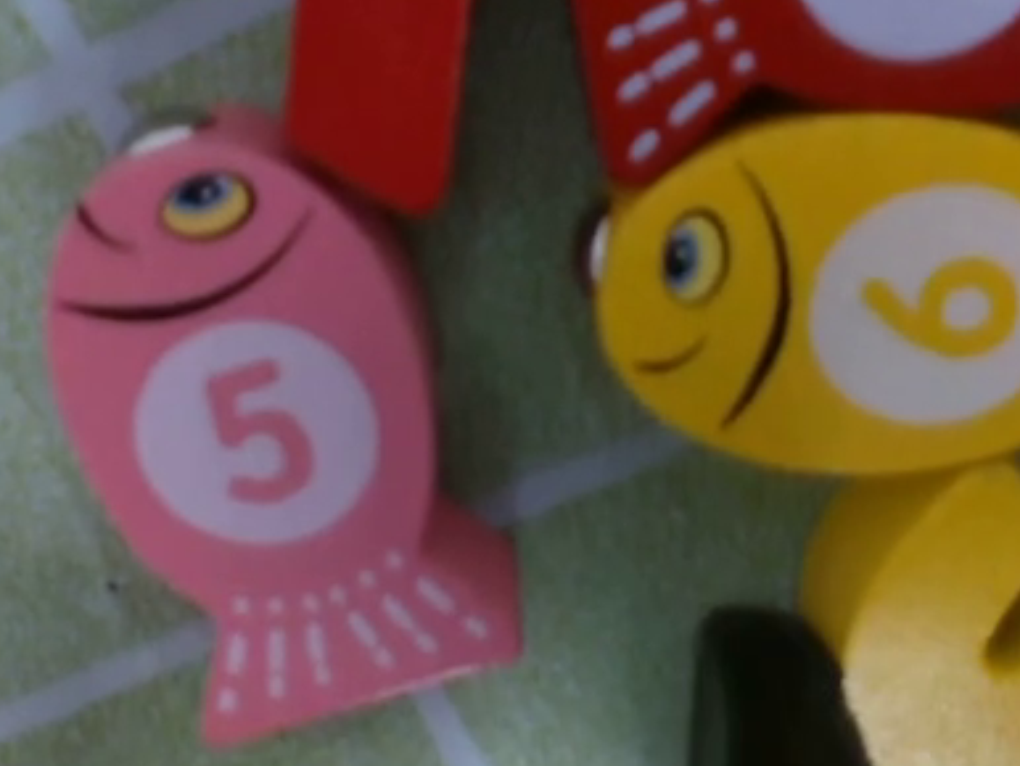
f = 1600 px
**Look at the pink fish near (239, 339): is the yellow fish near (841, 291) to its left or its right in the photo?
Options: left | right**
right

**Would the gripper, opening to 1 centimetre, be too small for the pink fish near (239, 339)?
Options: No | Yes**
Yes

